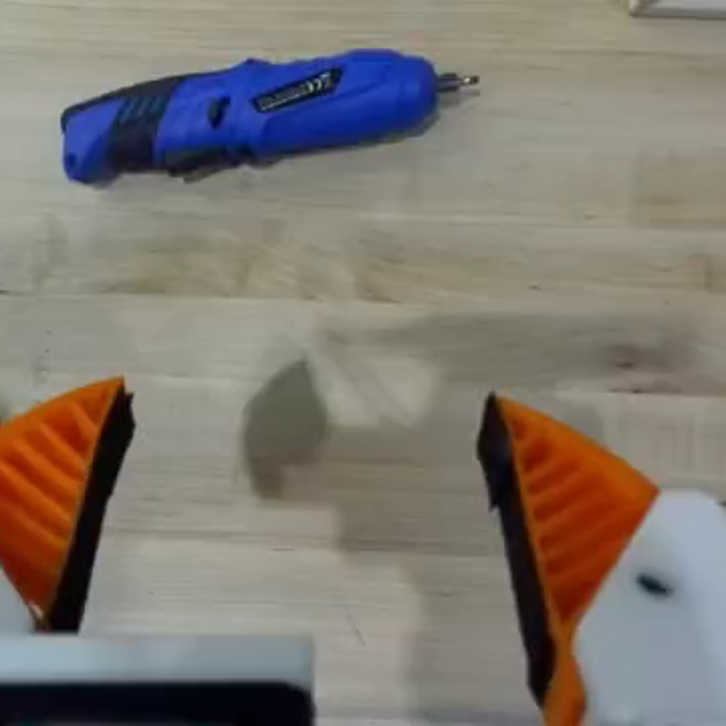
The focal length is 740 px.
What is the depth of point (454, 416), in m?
0.410
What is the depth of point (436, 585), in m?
0.404
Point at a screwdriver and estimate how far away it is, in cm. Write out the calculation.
Location: (245, 111)
Edge pixels: (63, 146), (460, 75)
Apparent size = sqrt((460 - 63)^2 + (146 - 75)^2) = 403 px
True size ≈ 22.4 cm
Depth = focal length * true size / apparent size = 740 * 22.4 / 403 = 41.1 cm
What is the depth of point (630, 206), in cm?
41.2
